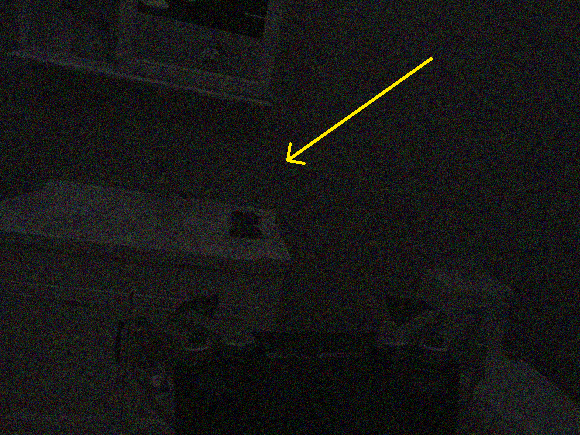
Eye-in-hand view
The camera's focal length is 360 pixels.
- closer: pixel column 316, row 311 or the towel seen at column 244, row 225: the towel seen at column 244, row 225
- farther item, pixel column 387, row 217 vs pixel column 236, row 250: pixel column 387, row 217
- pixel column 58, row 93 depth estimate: 1.15 meters
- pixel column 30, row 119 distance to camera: 1.16 meters
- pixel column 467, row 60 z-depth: 1.29 meters
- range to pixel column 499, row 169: 1.42 meters
